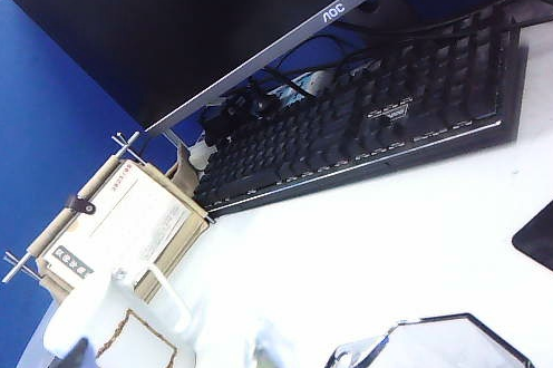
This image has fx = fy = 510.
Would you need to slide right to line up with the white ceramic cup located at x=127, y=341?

No

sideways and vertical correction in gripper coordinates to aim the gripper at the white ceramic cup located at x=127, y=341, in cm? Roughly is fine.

Left by 7cm, down by 29cm

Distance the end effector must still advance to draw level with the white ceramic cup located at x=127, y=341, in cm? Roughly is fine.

~22cm

